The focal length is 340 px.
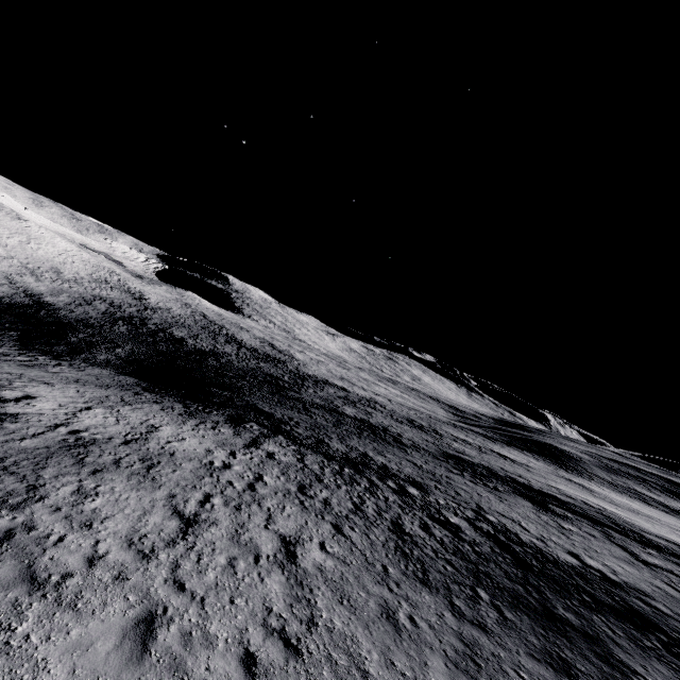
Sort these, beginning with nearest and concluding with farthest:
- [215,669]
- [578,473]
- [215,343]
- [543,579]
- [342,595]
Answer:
1. [215,669]
2. [342,595]
3. [543,579]
4. [578,473]
5. [215,343]

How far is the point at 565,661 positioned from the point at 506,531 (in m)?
9.10

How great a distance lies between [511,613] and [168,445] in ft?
50.5

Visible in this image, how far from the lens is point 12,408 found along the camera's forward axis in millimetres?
15617

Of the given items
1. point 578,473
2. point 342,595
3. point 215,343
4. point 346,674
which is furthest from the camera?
point 215,343

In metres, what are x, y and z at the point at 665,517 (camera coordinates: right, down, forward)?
(41.07, 22.44, 42.88)

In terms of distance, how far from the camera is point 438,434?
50656 millimetres

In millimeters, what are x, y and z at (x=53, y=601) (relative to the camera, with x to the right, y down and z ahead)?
(-5221, 4775, 6199)

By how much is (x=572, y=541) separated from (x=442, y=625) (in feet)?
47.7

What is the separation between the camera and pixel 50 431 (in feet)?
45.7

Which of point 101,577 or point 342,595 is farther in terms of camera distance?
point 342,595

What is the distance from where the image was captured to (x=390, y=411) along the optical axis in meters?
59.8

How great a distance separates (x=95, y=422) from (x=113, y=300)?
76.2 metres

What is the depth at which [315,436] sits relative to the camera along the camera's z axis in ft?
94.3

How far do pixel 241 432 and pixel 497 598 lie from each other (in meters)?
17.3

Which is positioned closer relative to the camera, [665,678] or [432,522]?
[665,678]

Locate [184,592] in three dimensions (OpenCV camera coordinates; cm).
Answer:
(-342, 554, 746)

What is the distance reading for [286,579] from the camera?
9086 mm

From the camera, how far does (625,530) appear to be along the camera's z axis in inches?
958

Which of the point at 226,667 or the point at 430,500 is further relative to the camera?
the point at 430,500

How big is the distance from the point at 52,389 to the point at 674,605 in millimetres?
34889

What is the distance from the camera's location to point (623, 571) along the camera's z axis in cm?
1659

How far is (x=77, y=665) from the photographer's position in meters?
5.25
